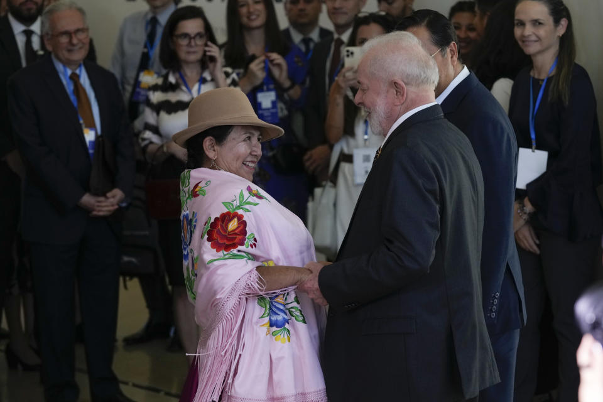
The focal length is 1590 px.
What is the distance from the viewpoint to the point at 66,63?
27.7ft

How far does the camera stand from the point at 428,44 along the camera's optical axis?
532cm

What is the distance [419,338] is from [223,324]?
0.78m

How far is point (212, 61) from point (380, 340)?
502cm

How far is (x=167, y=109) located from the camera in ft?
29.5

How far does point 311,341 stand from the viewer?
4.93m

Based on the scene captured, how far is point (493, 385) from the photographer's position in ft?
18.4

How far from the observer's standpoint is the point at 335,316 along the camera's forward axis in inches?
182

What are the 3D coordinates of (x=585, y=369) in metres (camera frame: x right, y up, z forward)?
(1.36, -0.80, 7.62)

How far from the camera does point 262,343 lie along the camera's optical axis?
15.7ft

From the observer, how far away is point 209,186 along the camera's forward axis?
5.00 metres

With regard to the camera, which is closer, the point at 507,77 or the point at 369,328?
the point at 369,328

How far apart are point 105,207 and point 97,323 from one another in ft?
2.16

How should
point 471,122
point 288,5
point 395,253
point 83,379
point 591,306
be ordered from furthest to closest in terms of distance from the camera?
point 288,5
point 83,379
point 591,306
point 471,122
point 395,253

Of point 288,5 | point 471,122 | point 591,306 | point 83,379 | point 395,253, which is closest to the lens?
point 395,253

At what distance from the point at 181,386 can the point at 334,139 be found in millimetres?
1701

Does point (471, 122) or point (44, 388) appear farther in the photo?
point (44, 388)

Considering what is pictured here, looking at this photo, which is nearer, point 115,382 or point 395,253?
point 395,253

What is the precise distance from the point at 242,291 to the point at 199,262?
6.8 inches

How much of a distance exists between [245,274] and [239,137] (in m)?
0.71

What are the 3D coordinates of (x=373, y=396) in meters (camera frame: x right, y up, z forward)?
(0.20, -0.54, 4.37)

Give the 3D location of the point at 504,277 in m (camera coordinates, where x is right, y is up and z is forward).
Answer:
(0.68, -0.26, 5.35)

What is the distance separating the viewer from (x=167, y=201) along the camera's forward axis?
28.2 ft
